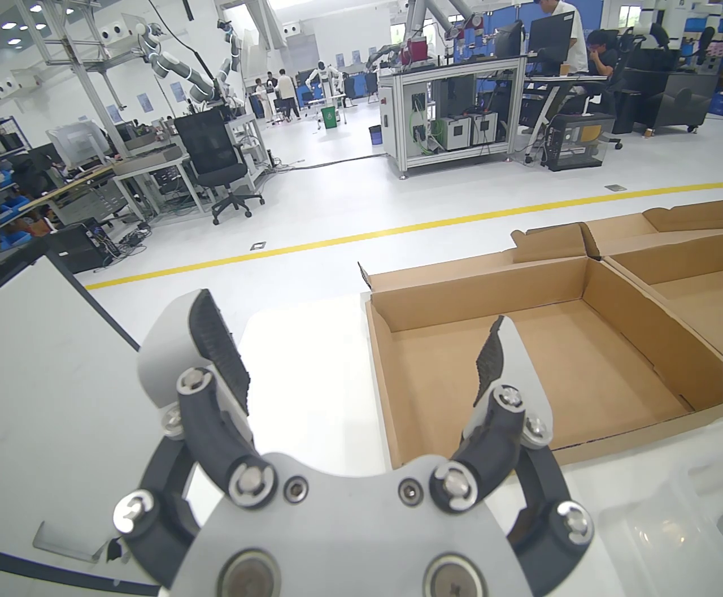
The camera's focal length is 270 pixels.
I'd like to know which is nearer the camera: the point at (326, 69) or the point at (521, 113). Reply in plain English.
The point at (521, 113), I think.
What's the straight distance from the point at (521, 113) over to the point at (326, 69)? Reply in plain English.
They're about 4.36 m apart.
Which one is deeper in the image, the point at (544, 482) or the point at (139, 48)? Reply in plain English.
That's the point at (139, 48).
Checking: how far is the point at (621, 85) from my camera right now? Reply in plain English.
Estimated at 2.55 m.
